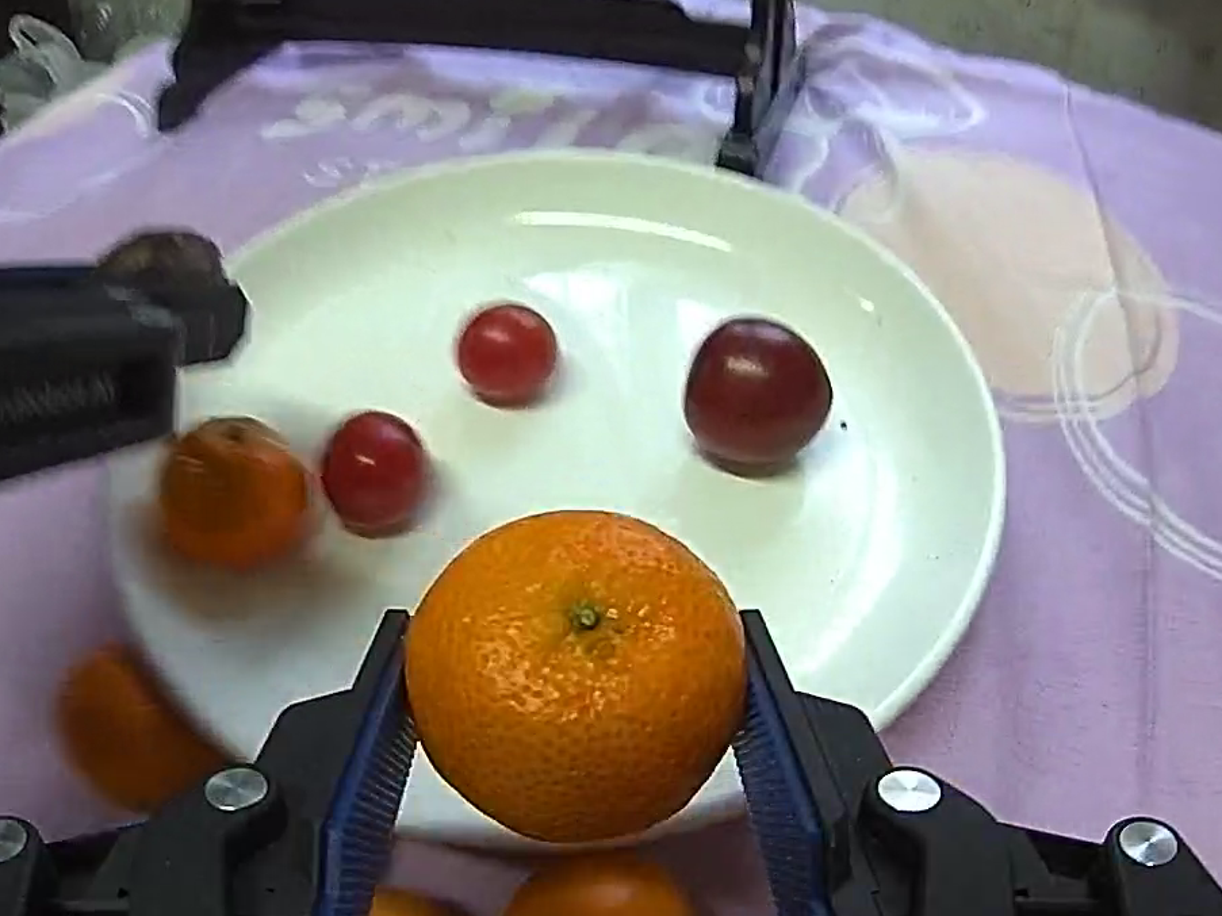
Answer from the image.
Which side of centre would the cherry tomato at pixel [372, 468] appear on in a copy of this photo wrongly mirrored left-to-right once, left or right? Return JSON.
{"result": "right"}
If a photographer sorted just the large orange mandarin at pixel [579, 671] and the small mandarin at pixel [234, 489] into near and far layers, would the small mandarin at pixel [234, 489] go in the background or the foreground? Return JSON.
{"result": "the background"}
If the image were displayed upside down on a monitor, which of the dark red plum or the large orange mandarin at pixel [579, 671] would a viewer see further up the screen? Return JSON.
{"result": "the large orange mandarin"}
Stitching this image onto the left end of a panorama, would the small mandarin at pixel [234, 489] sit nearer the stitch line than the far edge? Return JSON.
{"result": "no"}
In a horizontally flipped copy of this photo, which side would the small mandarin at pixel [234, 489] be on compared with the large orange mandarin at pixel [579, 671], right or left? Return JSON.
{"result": "right"}
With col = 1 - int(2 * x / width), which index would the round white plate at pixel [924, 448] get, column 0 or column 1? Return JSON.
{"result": "column 0"}
